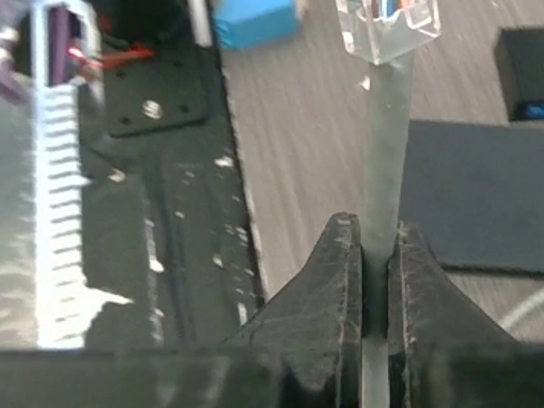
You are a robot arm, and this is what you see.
farther from lens, the point at (385, 35) or the point at (527, 46) - The point at (527, 46)
the point at (126, 343) or the point at (242, 63) nearer camera - The point at (126, 343)
Euclidean distance the point at (156, 161) to the point at (346, 236) - 0.348 m
depth reading for the point at (346, 236) - 0.128 m
camera depth of the point at (410, 171) - 0.411 m
the point at (156, 161) z-depth - 0.462 m
distance from the point at (385, 35) to the point at (527, 46) - 0.400 m
